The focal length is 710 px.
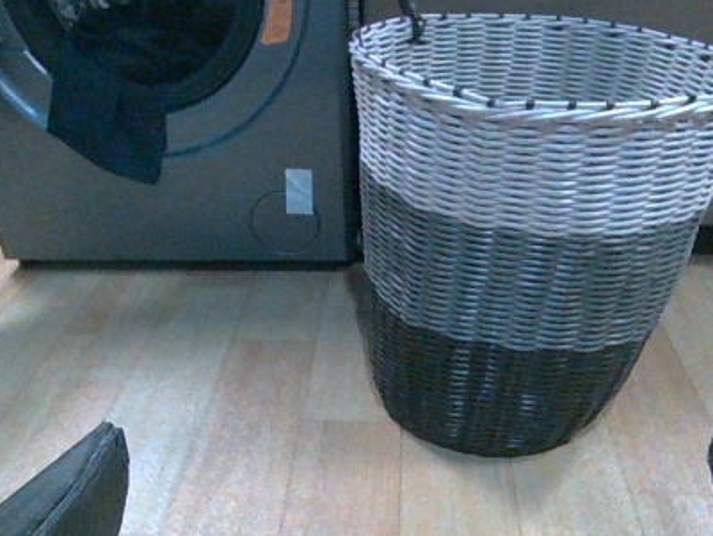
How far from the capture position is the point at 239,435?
0.853 m

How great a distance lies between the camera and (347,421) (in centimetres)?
87.2

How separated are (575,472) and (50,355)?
71.7 centimetres

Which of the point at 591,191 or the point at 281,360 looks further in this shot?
the point at 281,360

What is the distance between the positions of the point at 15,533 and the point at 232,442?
79.5cm

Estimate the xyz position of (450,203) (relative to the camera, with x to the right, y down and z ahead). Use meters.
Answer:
(0.090, -0.061, 0.680)

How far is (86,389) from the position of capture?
3.053 ft

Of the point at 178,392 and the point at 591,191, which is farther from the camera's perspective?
the point at 178,392

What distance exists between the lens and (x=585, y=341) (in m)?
0.725

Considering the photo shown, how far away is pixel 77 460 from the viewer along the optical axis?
88 mm

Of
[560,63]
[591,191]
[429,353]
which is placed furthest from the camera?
[560,63]

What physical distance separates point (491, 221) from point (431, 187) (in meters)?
0.066

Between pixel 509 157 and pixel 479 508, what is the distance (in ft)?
1.220

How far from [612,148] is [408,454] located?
0.412 m

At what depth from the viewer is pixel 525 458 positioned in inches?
31.91

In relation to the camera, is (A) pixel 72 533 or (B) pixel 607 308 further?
(B) pixel 607 308

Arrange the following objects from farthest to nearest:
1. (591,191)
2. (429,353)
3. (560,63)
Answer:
(560,63) > (429,353) > (591,191)

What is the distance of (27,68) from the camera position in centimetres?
102.4

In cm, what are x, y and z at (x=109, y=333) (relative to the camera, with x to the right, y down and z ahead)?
(-36.4, 9.7, 103.5)

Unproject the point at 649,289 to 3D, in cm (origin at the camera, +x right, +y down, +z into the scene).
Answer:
(29.3, 2.2, 71.0)

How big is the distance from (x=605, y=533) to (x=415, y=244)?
0.350 metres

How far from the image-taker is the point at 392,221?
742mm

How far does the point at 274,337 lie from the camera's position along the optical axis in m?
1.023
